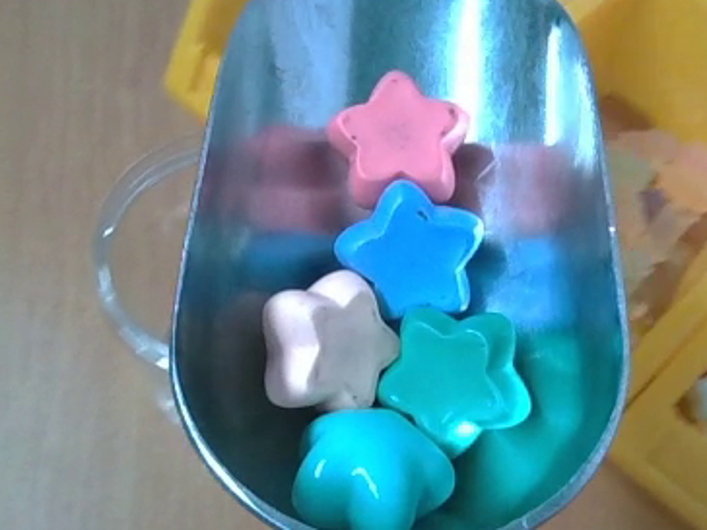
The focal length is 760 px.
distance from camera to the spot at x=373, y=193: 13cm.
estimated depth of the spot at x=371, y=278: 12cm.
distance from the spot at x=371, y=278 to the spot at x=449, y=92: 4cm.
